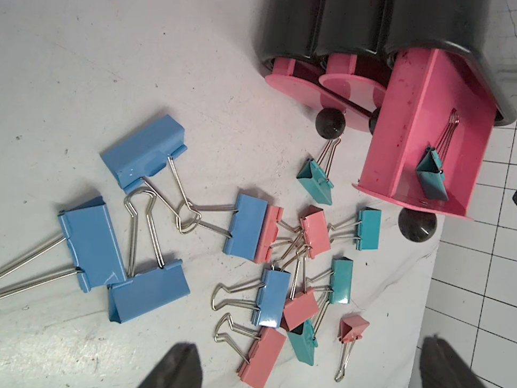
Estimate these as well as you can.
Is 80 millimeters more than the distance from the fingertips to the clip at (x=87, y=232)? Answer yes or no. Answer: No.
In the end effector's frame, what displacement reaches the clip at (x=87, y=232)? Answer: Left by 128 millimeters / down by 53 millimeters / forward by 112 millimeters.
